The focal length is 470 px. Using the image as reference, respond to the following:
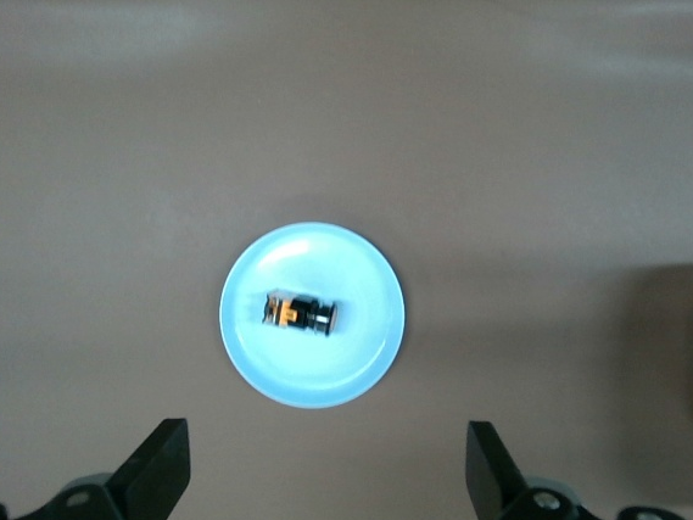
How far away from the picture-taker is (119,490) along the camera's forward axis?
114 millimetres

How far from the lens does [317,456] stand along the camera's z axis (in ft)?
1.625

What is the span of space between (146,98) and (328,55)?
19.2 centimetres

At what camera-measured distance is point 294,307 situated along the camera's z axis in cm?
45.1

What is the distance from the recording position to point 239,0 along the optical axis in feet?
1.598

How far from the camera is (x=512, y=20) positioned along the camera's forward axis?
479mm

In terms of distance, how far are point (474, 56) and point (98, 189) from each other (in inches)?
16.22

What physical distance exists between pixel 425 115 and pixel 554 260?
200 millimetres

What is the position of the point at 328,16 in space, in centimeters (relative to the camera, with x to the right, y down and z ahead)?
(-1.9, -24.9, 48.5)

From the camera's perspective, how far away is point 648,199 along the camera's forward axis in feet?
1.570

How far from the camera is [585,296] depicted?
19.01 inches

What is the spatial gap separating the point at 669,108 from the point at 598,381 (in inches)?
11.45

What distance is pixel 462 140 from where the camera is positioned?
0.483m

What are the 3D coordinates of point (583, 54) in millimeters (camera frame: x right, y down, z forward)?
(243, -211, 477)

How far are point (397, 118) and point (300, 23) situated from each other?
0.139 meters

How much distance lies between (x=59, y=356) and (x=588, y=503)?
1.914 ft

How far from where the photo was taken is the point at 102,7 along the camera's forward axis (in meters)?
0.491

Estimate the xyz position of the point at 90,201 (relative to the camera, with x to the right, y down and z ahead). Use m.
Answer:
(-0.266, -0.061, 0.496)
